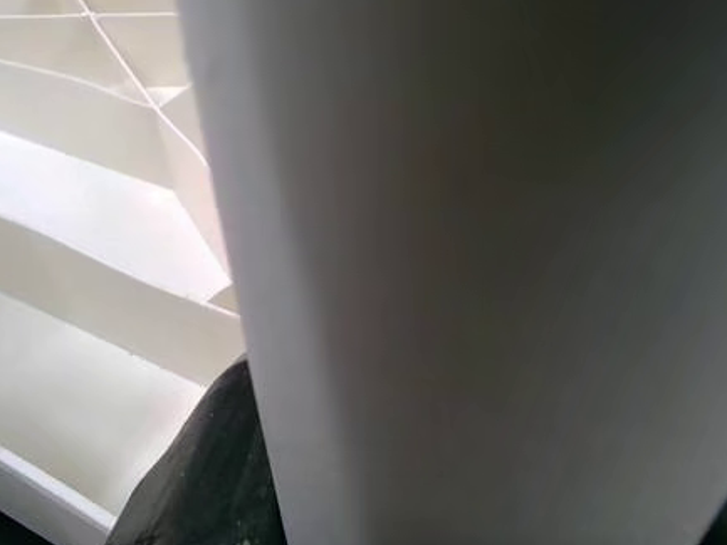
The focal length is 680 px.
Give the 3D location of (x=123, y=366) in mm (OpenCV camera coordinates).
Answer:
(-60, 24, 173)

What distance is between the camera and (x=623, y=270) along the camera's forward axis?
0.047 meters

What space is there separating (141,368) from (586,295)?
0.145m

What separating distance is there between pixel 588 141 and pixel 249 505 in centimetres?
4.1

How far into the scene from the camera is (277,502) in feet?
0.200

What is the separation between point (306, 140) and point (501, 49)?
0.58 inches

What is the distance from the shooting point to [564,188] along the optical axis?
44mm

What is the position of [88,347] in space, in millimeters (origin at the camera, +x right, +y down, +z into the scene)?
(-71, 19, 177)

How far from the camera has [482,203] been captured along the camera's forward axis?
1.81 inches

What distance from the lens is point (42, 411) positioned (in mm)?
160

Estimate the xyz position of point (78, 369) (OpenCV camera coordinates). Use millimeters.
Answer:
(-71, 24, 171)

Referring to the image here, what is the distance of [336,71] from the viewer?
0.146 ft

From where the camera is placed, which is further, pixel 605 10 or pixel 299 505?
pixel 299 505

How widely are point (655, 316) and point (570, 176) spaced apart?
1.3 cm

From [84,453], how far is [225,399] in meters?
0.101

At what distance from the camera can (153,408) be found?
162 mm

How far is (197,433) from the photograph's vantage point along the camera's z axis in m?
0.064

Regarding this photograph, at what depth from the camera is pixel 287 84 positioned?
0.047 metres
